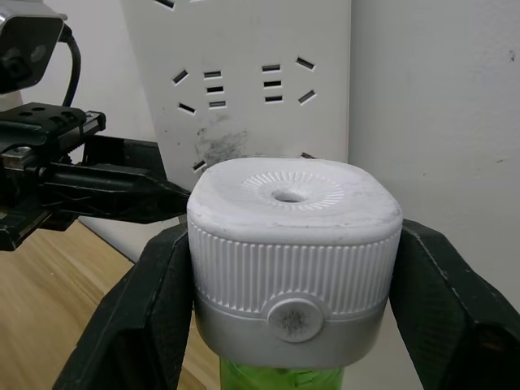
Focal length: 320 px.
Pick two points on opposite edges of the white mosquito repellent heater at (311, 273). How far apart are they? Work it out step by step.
Real size ≈ 4.9 cm
Endpoints: (193, 273), (392, 273)
Size in the image = 392 - 193 = 199 px
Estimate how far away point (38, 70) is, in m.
0.15
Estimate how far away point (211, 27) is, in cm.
11.5
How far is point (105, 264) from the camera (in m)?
0.45
